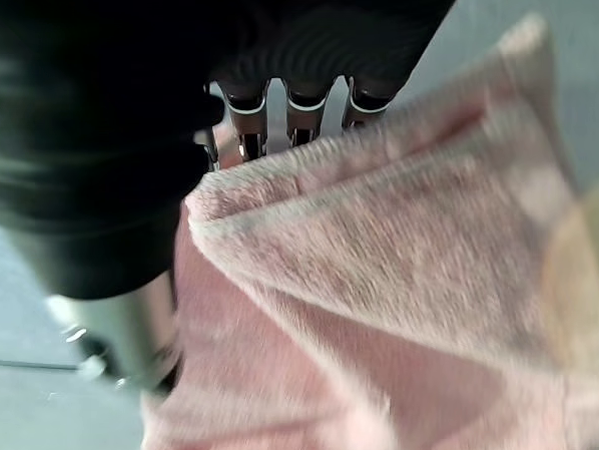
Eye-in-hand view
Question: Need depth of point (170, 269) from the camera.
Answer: Approximately 7.1 cm.

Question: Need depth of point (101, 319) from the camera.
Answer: Approximately 5.8 cm.

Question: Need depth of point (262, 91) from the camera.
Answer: Approximately 12.4 cm.

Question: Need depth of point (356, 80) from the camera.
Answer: Approximately 10.2 cm.

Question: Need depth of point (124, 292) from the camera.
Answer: Approximately 5.8 cm.

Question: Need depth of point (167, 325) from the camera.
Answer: Approximately 7.8 cm.

